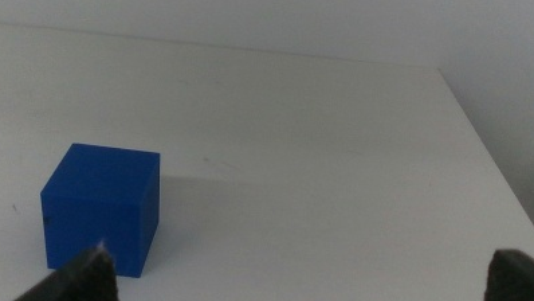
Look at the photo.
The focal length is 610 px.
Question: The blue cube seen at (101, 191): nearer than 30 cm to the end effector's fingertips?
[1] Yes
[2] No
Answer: [1] Yes

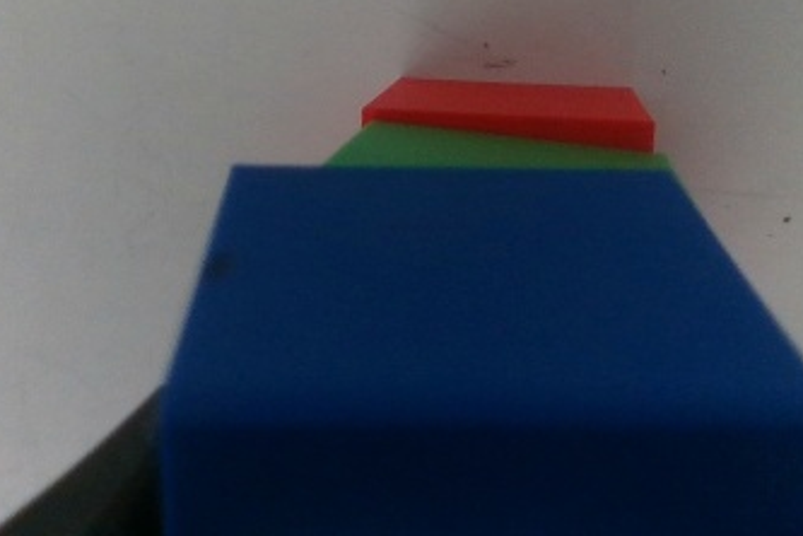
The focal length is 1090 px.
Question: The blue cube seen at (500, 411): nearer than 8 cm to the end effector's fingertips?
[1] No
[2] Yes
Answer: [2] Yes

